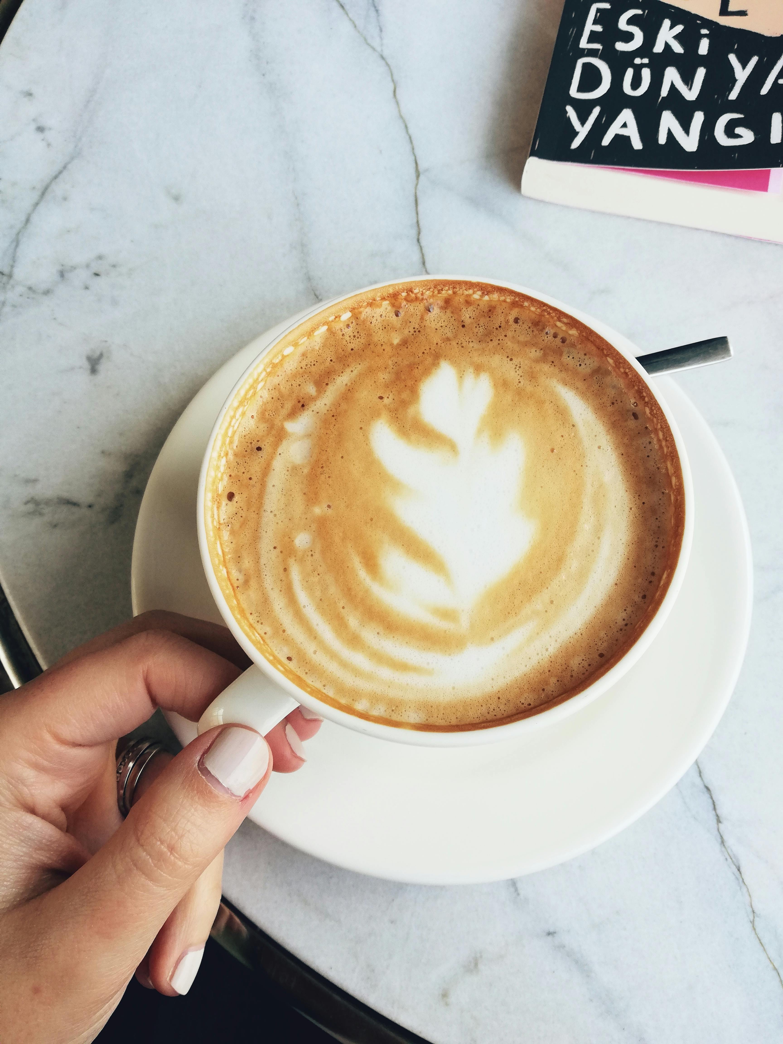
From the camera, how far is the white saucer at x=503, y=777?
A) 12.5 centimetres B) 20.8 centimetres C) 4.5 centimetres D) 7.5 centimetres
B) 20.8 centimetres
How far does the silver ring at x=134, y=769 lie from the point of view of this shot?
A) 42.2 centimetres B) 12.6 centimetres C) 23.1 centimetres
C) 23.1 centimetres
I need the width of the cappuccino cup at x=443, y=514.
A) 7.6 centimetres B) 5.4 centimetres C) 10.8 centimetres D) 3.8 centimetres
C) 10.8 centimetres
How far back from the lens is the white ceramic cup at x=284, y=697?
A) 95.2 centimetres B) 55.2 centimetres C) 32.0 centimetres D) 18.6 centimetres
D) 18.6 centimetres
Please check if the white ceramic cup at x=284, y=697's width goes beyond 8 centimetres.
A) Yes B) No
A) Yes
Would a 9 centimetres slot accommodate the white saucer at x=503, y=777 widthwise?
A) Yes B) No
B) No
